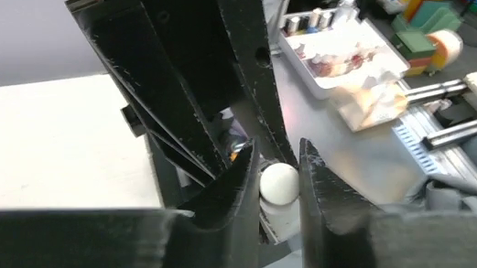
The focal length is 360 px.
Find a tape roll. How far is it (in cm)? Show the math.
Location: (447, 42)
Opposite edges: (444, 31), (448, 64)
Span in pixels = √((448 − 444)² + (64 − 31)²) = 33 px
Real span ≈ 21.5 cm
Depth = focal length × real span / span in pixels = 360 × 21.5 / 33 = 234.5 cm
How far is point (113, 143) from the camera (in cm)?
61.2
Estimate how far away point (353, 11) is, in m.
0.938
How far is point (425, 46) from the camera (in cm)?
218.3
